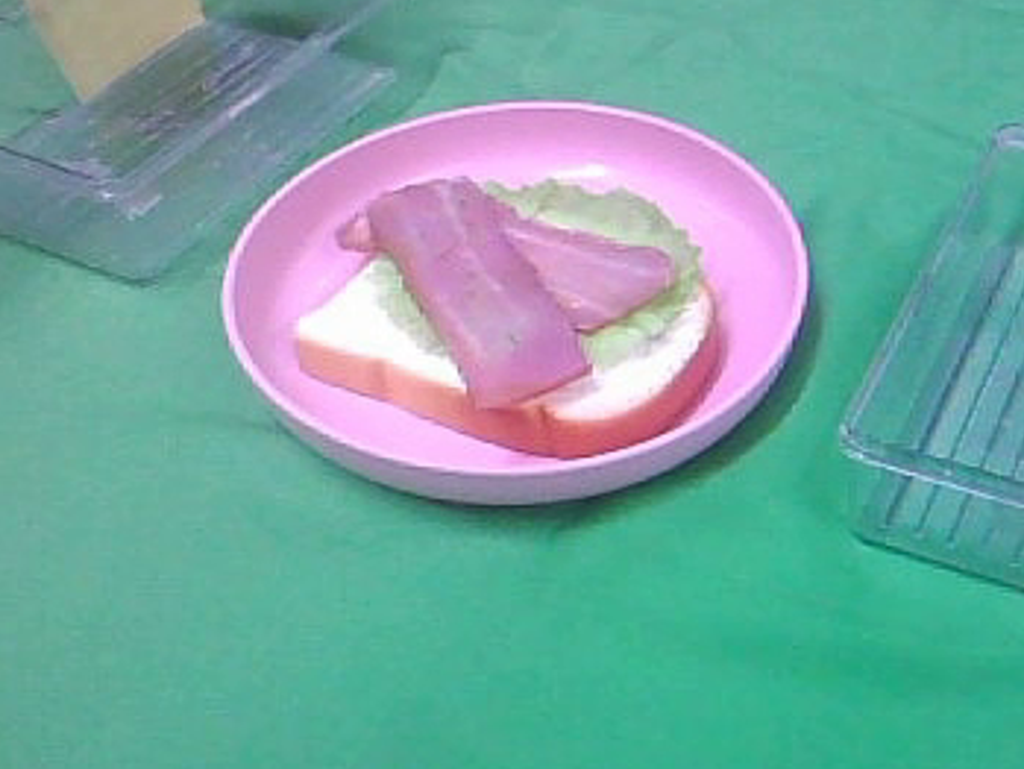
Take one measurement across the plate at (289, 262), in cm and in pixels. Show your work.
Actual span ≈ 20.2 cm
Opposite edges: (224, 303), (805, 303)
Apparent span = 805 - 224 = 581 px
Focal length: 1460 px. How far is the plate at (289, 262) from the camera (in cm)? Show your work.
Depth = focal length * actual span / apparent span = 1460 * 20.2 / 581 = 50.8 cm
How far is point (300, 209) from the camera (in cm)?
55.2
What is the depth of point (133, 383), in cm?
52.4
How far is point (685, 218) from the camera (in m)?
0.57
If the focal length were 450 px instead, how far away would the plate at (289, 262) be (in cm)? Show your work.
Depth = focal length * actual span / apparent span = 450 * 20.2 / 581 = 15.6 cm
